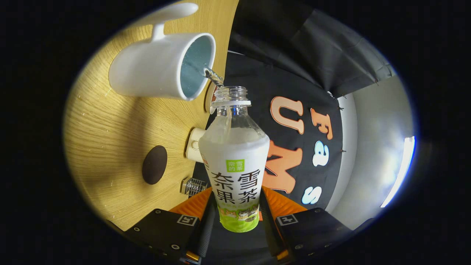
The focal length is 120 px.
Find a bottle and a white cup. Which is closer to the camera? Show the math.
Bottle: at (234, 141), depth ≈ 8.0 cm
White cup: at (152, 72), depth ≈ 4.2 cm
Comparison: 4.2 < 8.0
Answer: white cup
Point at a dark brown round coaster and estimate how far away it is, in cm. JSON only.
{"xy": [154, 164], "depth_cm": 19.7}
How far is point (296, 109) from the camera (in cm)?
81.3
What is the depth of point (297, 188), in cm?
66.4
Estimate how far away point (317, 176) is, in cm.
73.2
